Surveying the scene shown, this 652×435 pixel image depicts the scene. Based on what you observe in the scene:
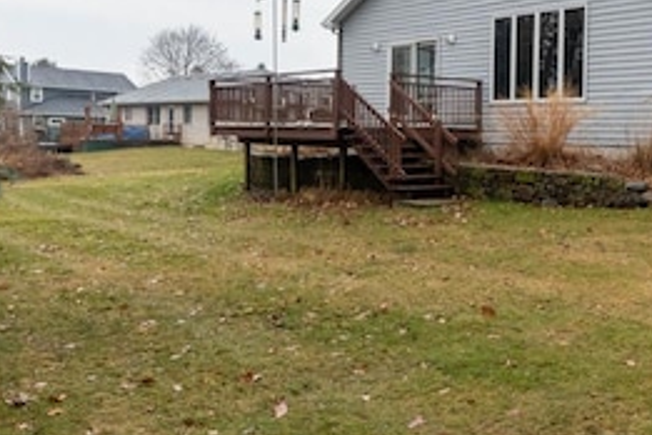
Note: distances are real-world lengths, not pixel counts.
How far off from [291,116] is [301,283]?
7.04m

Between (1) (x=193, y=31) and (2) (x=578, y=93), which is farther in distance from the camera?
(1) (x=193, y=31)

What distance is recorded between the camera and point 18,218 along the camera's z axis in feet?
41.4

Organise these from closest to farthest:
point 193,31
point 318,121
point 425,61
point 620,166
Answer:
point 620,166 < point 318,121 < point 425,61 < point 193,31

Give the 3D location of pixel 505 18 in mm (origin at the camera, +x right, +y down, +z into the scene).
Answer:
(3587, -3985, 14087)

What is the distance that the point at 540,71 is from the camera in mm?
13414

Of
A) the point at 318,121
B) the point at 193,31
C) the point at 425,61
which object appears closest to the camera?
the point at 318,121

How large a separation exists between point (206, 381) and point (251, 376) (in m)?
0.26

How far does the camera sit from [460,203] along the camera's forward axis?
1187cm

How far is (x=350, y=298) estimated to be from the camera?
6506 millimetres

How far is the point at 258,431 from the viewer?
13.1 feet

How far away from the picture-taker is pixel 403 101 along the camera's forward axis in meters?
13.1

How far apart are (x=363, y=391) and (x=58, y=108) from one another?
221 ft

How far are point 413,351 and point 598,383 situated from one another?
131cm

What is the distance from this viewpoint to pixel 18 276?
8.30 metres

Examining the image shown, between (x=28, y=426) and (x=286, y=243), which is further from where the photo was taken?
(x=286, y=243)

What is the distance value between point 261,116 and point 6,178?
9122 millimetres

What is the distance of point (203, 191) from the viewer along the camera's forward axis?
1549cm

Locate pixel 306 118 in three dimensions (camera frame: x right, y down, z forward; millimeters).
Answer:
(-286, -1809, 13563)

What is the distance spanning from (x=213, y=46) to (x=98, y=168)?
42.9 meters

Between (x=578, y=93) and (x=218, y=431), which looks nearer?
(x=218, y=431)

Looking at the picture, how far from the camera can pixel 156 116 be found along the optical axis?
51109mm

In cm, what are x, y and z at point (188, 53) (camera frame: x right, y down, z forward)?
(-1182, -1498, 6966)
